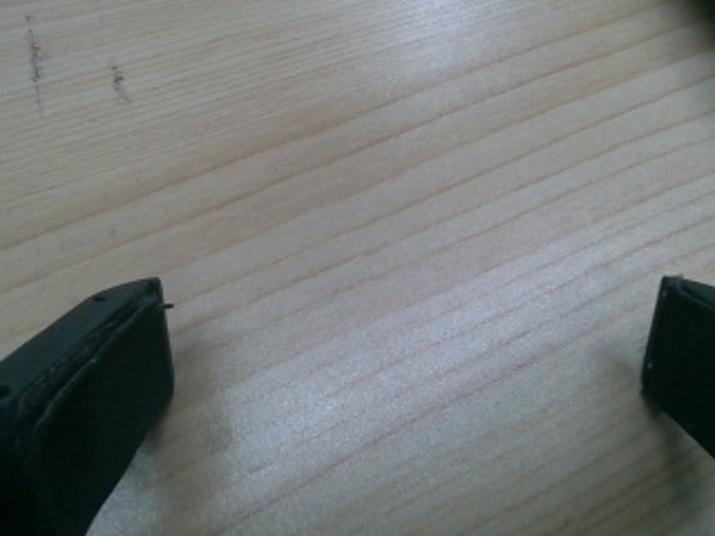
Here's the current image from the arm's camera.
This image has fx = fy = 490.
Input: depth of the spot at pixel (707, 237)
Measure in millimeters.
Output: 110 mm
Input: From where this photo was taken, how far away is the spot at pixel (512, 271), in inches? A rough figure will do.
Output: 4 in
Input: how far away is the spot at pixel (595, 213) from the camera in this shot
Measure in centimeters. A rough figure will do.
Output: 11 cm
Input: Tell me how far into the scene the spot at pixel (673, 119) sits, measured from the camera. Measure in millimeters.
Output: 125 mm
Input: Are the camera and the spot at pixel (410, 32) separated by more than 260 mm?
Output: nope
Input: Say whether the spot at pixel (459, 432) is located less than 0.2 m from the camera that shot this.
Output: yep
